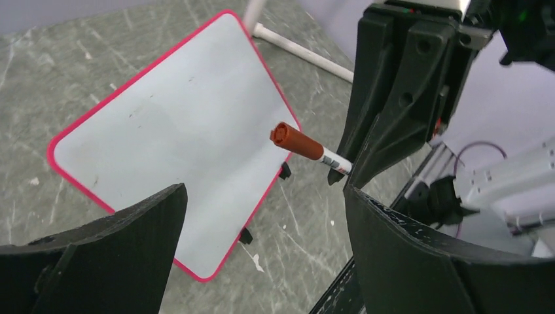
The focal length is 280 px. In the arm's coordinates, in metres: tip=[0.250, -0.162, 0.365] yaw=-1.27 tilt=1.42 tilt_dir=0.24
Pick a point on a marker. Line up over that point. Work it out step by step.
Marker: pixel (288, 139)
Spot straight below the gripper: (194, 272)
Gap right in the image ~ 0.003 m
Gap up in the image ~ 0.020 m
Image right, in the arm's axes = (cos(yaw), sin(yaw)) = (cos(-1.27), sin(-1.27)) = (0.296, -0.955)
Image up, in the arm's axes = (-sin(yaw), cos(yaw)) = (0.955, 0.296)
Move = gap right * image right + gap up * image up = 0.003 * (0.296, -0.955) + 0.020 * (0.955, 0.296) = (0.020, 0.003) m
Goal = tip + move = (0.250, -0.162) + (0.020, 0.003) = (0.270, -0.159) m
Length of the move = sqrt(0.020**2 + 0.003**2) = 0.02022 m
Lined up already (within 0.02 m)? 0.02022 >= 0.02, so no
